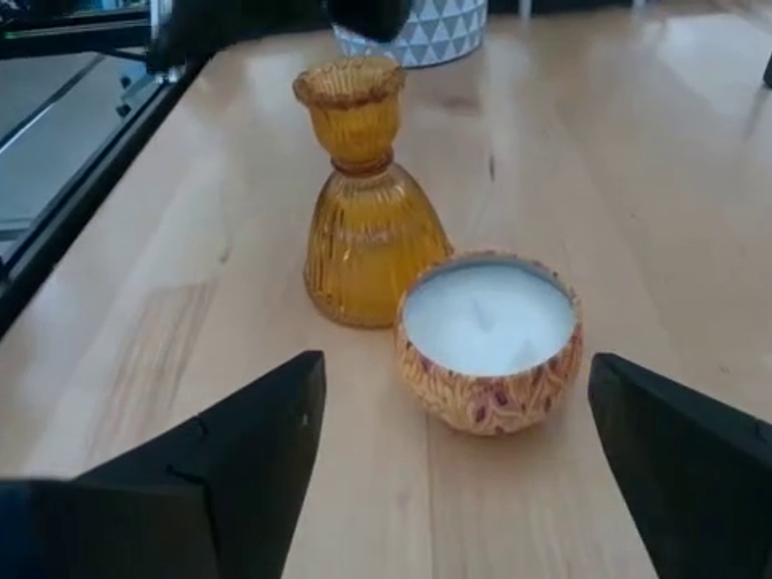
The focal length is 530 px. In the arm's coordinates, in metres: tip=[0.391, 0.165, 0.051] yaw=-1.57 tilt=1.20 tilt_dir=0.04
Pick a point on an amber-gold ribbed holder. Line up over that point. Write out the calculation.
Amber-gold ribbed holder: at (378, 240)
Going straight down, the gripper lands at: (477, 522)
Error right in the picture ~ -0.029 m
Error up in the picture ~ 0.093 m
Picture right, in the arm's axes = (cos(yaw), sin(yaw)) = (cos(-1.57), sin(-1.57)) = (0.001, -1.000)
Picture up, in the arm's axes = (-sin(yaw), cos(yaw)) = (1.000, 0.001)
Move = error right * picture right + error up * picture up = -0.029 * (0.001, -1.000) + 0.093 * (1.000, 0.001) = (0.093, 0.029) m
New position = tip + move = (0.391, 0.165) + (0.093, 0.029) = (0.484, 0.194) m
Length of the move = sqrt(0.093**2 + 0.029**2) = 0.097 m
Lined up before moving (within 0.02 m)? 0.097 >= 0.02, so no
